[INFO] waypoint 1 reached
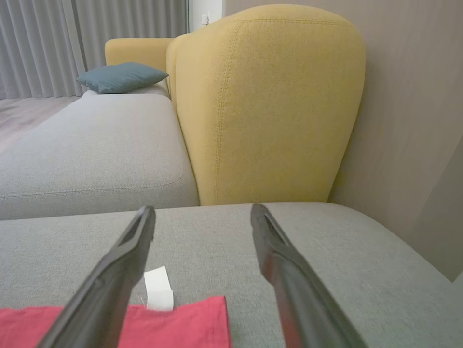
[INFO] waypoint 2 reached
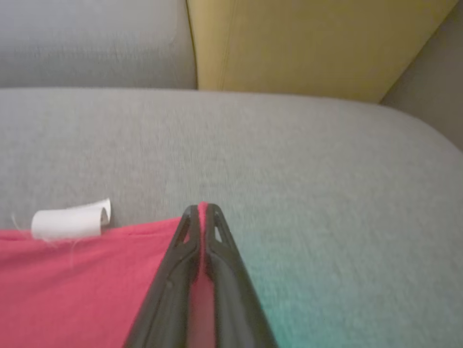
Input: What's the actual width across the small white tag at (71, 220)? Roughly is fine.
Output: 17 millimeters
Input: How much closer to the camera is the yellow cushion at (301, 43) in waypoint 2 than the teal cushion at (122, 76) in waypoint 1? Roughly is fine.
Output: 1175 millimeters
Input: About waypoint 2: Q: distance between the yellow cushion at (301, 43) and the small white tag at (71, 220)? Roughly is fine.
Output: 326 millimeters
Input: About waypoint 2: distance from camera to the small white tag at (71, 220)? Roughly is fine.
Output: 124 millimeters
